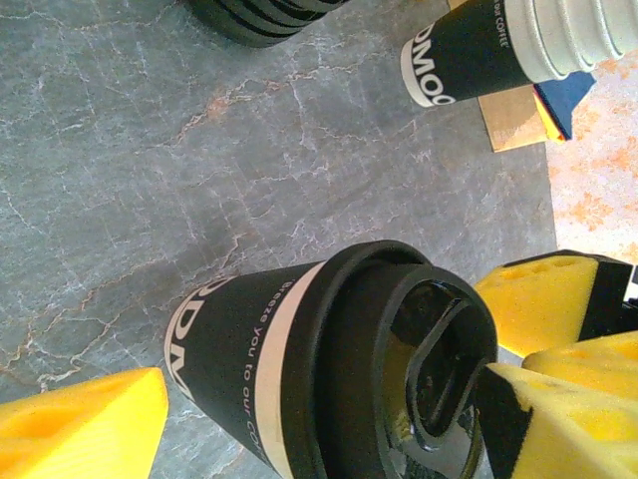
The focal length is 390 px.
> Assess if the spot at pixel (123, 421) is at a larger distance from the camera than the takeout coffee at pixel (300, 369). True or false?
false
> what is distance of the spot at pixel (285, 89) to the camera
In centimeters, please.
~24.9 cm
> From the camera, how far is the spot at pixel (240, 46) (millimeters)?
~227 mm
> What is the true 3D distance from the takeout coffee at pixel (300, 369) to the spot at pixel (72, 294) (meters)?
~0.117 m
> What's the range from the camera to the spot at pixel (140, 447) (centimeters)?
~8.3 cm
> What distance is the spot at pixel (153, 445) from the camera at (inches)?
~3.5 in
